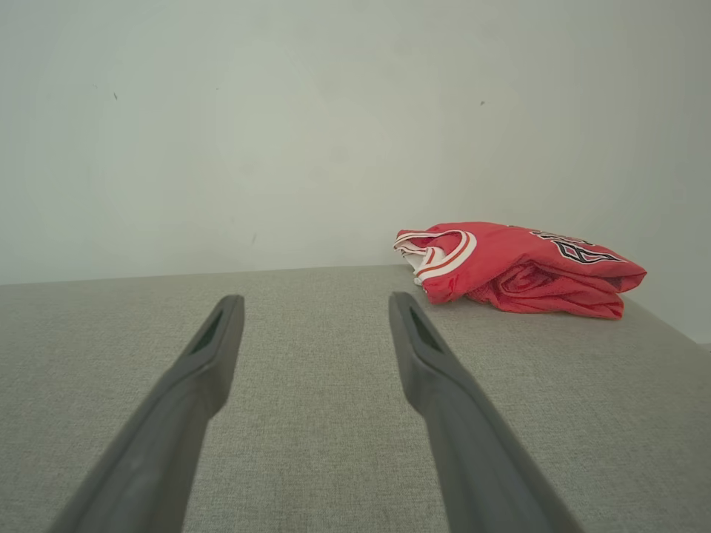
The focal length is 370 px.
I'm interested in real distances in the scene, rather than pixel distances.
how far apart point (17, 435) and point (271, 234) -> ~47.6cm
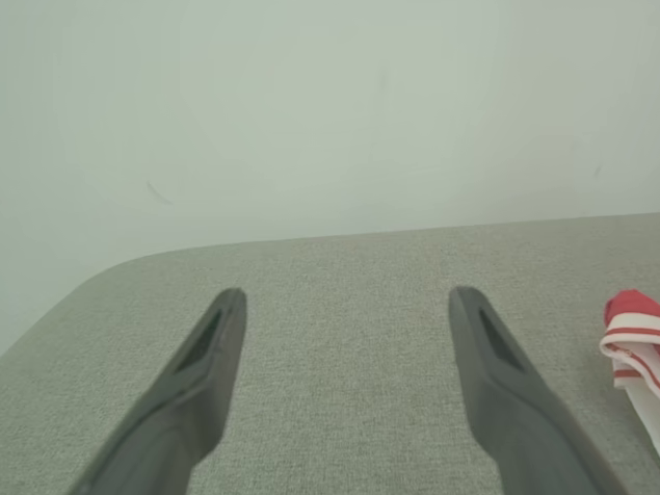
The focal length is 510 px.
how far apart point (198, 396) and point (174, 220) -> ~68.6cm
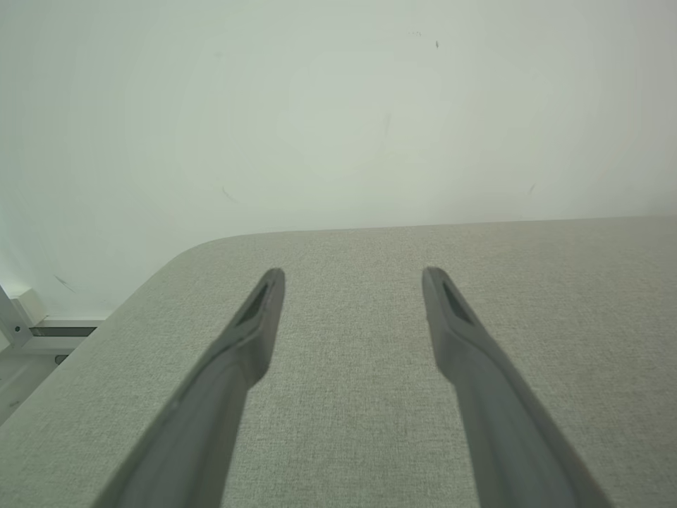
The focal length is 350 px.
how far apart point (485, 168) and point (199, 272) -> ~52.7cm
